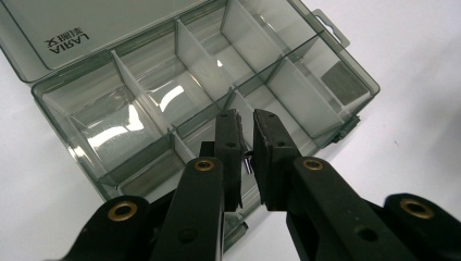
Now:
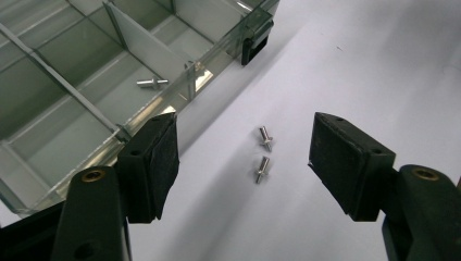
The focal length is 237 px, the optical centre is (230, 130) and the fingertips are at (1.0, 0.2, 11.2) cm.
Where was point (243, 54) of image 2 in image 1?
[325, 144]
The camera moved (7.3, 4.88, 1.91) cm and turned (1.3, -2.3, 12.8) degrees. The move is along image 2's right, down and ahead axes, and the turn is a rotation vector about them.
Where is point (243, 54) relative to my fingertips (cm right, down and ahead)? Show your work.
Match in image 1: (325, 144)
Lens distortion: small
Corrected for the turn = (325, 144) rotated by (-1.3, 2.3, -12.8) degrees = (338, 127)
Disparity in x = 338 - 243 = 95 px
Pixels from centre = 338 - 230 = 108 px
Depth = (focal length × move right - pixels from centre × move ahead) / disparity = (237 × 7.3 - 108 × 1.91) / 95 = (1730.1 - 206.28) / 95 = 1523.82 / 95 = 16.0 cm
Right of the camera = (x - centre x) × depth / focal length = (243 - 230) × 16.0 / 237 = 0.9 cm
Down from the camera = (y - centre y) × depth / focal length = (54 - 130) × 16.0 / 237 = -5.1 cm
From the fingertips = (right, down, depth) - fingertips = (0.9, -5.1, 16.0) - (1.0, 0.2, 11.2) = (-0.1, -5.3, 4.8) cm
Between the fingers? no
